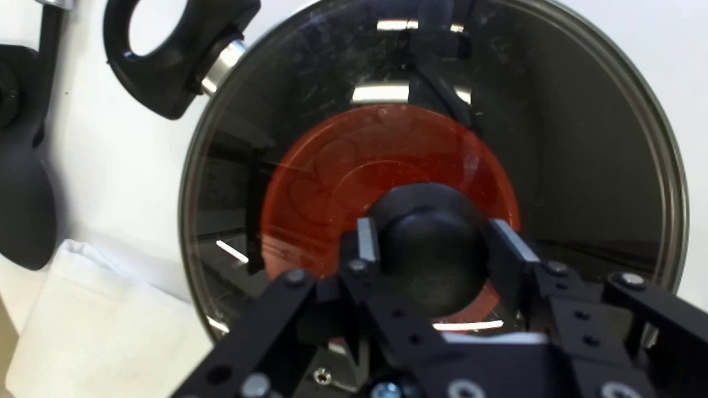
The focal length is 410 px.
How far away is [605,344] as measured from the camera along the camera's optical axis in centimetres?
8.8

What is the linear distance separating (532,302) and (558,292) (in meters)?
0.020

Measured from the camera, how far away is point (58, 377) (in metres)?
0.320

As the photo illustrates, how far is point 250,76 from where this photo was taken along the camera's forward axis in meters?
0.204

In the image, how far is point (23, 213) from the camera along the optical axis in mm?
309

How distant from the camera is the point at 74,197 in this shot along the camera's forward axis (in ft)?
1.068

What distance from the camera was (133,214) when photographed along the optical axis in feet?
1.057

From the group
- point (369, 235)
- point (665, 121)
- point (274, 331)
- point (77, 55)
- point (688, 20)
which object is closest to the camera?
point (274, 331)

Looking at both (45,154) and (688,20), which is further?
(45,154)

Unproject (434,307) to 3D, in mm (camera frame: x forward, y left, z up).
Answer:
(159, -31, -42)

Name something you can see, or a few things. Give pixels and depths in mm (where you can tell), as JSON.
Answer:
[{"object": "black knob", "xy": [431, 249], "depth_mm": 155}, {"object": "orange bowl", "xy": [381, 144]}, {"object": "pot handle", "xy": [172, 61], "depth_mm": 199}]

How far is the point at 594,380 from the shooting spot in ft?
0.247

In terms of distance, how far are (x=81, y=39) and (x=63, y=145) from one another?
8.3 centimetres

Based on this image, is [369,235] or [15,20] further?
[15,20]

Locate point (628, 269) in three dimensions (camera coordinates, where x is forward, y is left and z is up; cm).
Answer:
(20.6, -13.9, -3.5)

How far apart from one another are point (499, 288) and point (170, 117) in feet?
0.584

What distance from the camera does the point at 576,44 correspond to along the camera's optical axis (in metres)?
0.189
